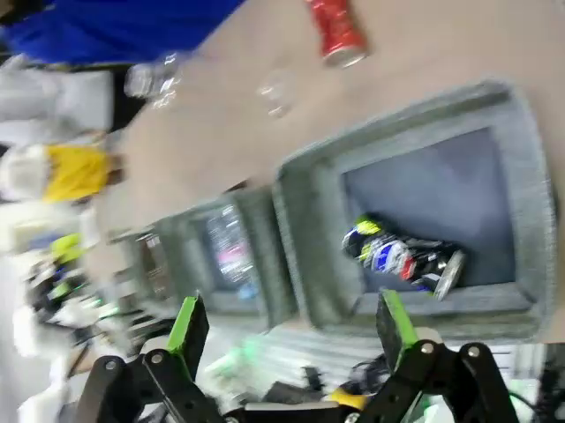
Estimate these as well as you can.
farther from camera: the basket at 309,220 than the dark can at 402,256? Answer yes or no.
Yes
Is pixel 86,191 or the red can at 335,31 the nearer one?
Going with the red can at 335,31.
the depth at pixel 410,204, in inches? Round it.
Around 14 inches.
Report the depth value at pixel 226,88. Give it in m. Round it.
Estimated at 0.57 meters.
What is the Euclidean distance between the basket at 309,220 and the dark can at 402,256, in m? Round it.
0.14 meters or so.
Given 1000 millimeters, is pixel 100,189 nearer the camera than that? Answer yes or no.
No
